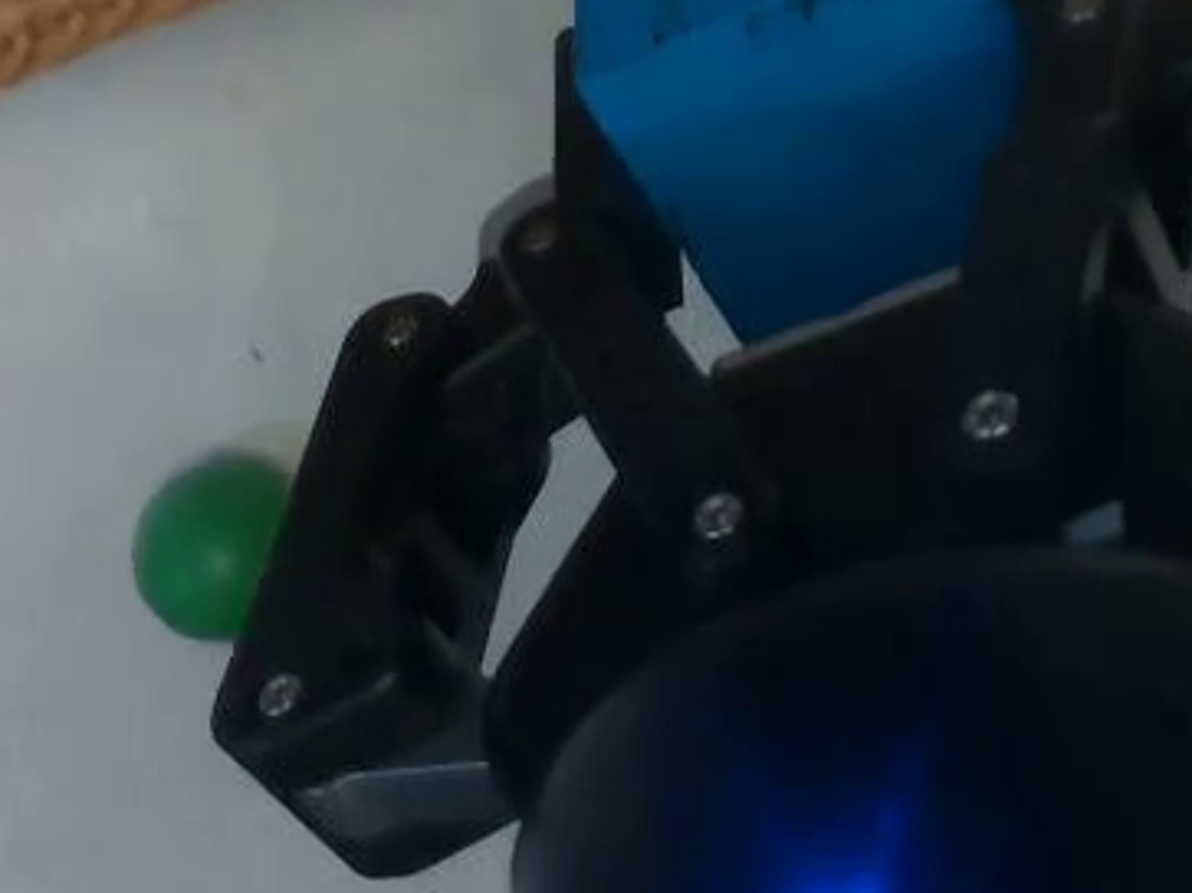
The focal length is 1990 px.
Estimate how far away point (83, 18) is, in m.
0.359
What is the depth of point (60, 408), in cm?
49.1
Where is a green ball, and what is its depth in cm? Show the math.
Pixel: (205, 526)
Opposite edges: (171, 626), (235, 454)
Span in pixels = √((235 − 171)² + (626 − 454)²) = 184 px
Physical span ≈ 4.3 cm
Depth = focal length × physical span ÷ span in pixels = 1990 × 4.3 ÷ 184 = 46.5 cm
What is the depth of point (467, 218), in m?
0.453
